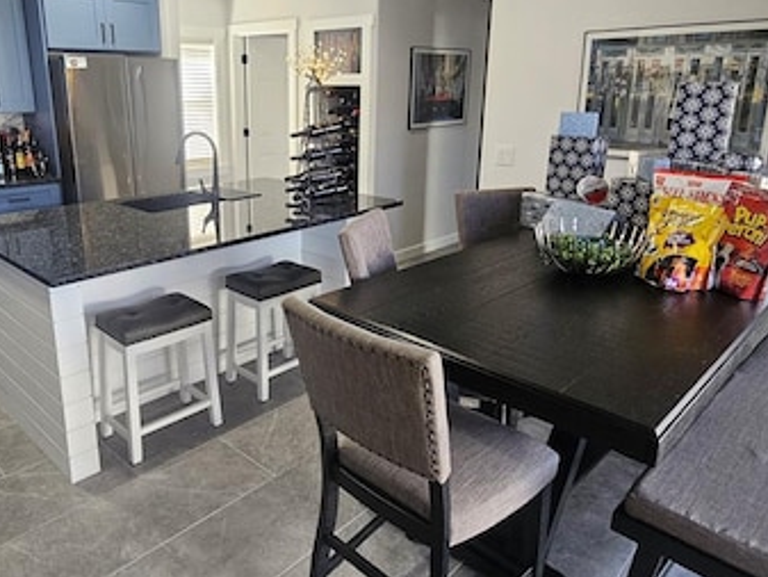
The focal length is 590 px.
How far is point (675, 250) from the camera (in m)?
1.719
